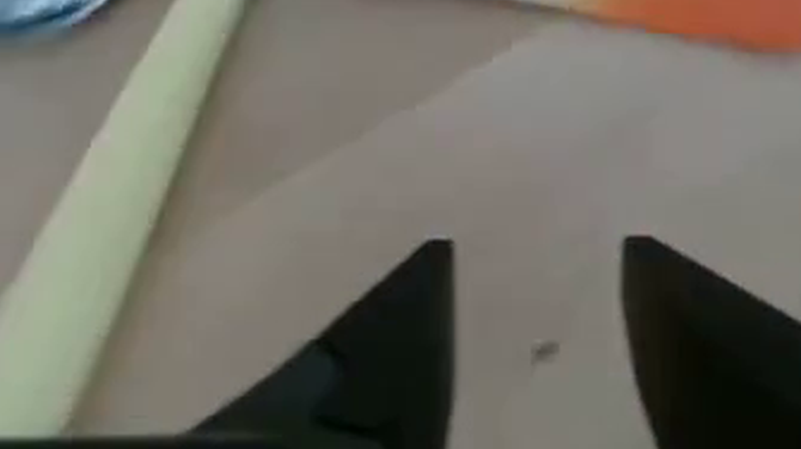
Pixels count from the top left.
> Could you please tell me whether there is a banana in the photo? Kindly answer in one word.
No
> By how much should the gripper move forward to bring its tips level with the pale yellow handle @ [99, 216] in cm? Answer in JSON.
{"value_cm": 3.4}
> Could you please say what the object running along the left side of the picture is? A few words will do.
A long pale yellow-green rod
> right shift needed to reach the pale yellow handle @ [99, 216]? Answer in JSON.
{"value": false}
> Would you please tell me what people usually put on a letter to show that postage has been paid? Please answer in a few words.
A postage stamp
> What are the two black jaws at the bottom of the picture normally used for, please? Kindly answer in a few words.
Gripping and picking up objects
